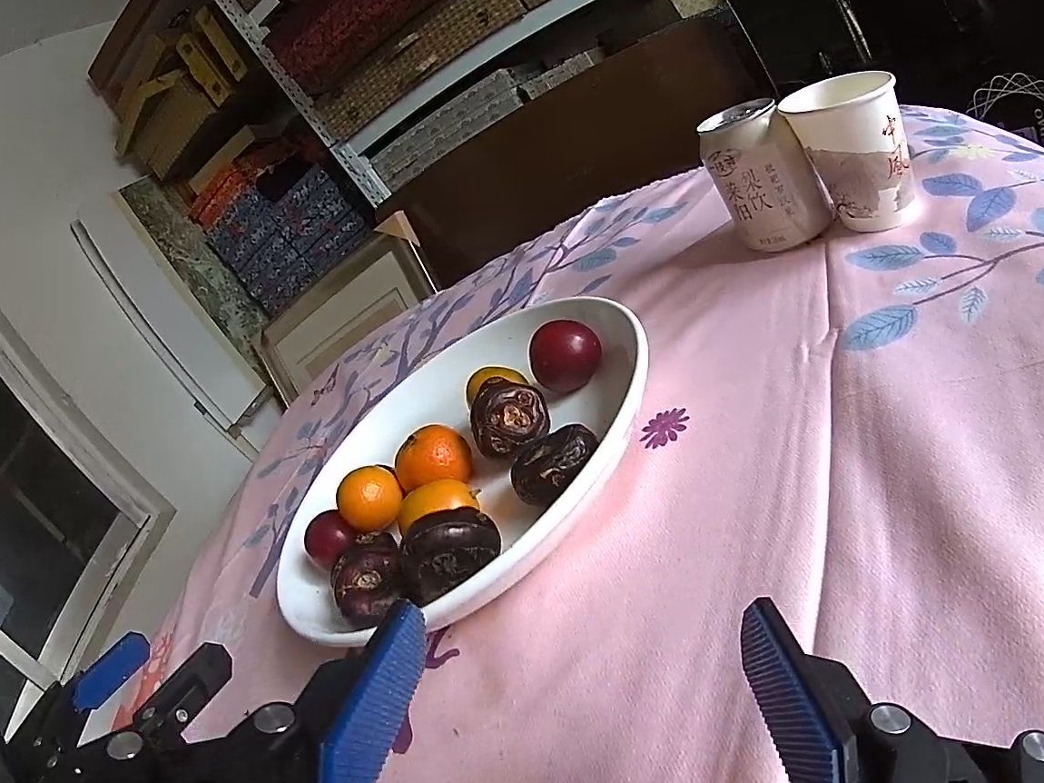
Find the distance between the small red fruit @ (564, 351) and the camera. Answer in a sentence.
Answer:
In camera coordinates, the small red fruit @ (564, 351) has a depth of 30.0 centimetres.
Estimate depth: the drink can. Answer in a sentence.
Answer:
The depth at the drink can is 28.1 centimetres.
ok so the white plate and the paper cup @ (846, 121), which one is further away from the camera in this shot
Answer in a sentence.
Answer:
In terms of distance to the camera, between the white plate and the paper cup @ (846, 121) the larger belongs to the white plate.
